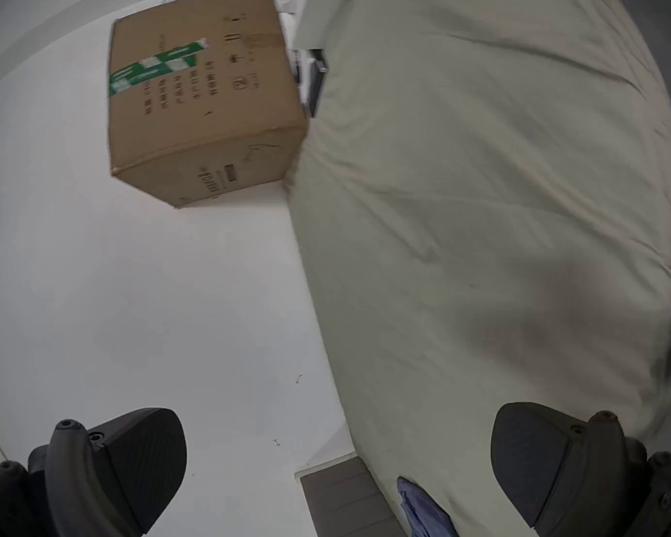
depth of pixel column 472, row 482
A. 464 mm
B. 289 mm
B
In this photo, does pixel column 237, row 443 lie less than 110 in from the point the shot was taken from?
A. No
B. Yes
B
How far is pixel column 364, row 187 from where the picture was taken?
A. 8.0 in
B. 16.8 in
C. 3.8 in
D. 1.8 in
B
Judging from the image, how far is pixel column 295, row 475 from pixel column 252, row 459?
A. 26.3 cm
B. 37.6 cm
A
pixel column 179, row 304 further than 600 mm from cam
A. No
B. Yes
B
